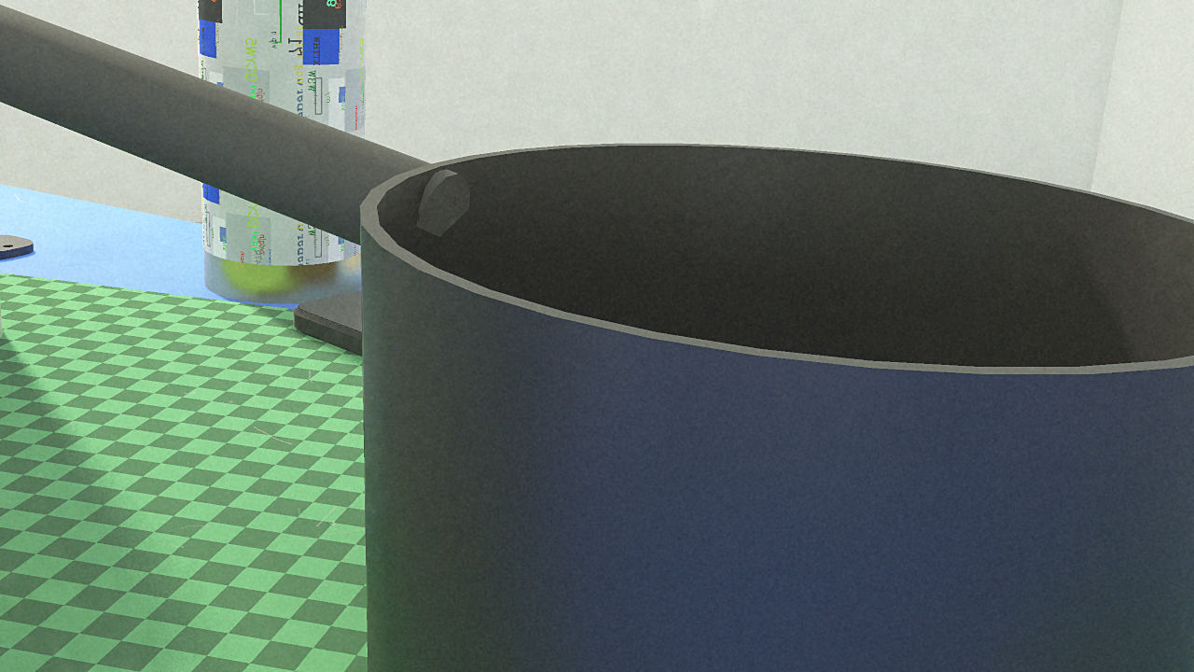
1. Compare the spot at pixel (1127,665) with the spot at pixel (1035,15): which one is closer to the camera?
spot at pixel (1127,665)
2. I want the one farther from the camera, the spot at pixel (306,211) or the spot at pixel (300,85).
spot at pixel (300,85)
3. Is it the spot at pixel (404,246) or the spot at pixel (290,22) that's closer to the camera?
spot at pixel (404,246)
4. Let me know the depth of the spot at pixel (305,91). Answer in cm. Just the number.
50.2
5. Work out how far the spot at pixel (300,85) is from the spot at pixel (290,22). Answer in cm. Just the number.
2.2
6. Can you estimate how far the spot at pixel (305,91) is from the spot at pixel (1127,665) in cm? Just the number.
37.7
